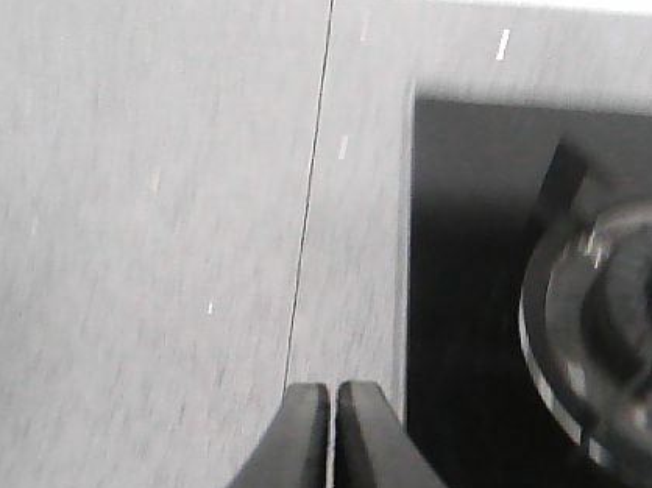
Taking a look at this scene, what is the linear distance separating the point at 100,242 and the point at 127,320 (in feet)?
0.18

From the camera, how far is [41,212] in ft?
1.47

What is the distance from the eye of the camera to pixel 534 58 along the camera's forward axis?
53.5 centimetres

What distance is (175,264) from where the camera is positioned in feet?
1.41

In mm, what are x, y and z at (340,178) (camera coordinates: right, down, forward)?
(9, -40, 470)

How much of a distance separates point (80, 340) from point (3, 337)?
0.127 ft

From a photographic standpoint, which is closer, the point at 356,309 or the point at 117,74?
the point at 356,309

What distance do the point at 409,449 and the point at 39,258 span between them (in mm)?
376

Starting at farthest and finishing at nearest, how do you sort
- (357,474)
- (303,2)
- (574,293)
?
(303,2), (574,293), (357,474)

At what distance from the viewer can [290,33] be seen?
0.55 meters

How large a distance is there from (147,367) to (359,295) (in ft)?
0.38

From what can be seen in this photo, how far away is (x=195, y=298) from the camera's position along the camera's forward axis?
0.41 m

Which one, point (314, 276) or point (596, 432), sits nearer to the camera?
point (596, 432)

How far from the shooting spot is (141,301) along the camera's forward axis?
41.4 centimetres

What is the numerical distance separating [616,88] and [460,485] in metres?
0.30

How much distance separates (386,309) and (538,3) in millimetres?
292

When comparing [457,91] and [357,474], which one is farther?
[457,91]

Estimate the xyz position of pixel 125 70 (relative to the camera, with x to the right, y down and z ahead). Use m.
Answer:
(-0.134, -0.116, 0.520)

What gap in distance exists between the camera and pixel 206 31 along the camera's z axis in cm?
54.4

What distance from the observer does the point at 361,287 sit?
42.1cm

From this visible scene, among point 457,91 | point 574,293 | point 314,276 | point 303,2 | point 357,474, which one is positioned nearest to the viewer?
point 357,474

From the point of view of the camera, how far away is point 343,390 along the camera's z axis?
0.11m

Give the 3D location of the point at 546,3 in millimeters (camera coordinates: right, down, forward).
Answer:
(163, -178, 570)
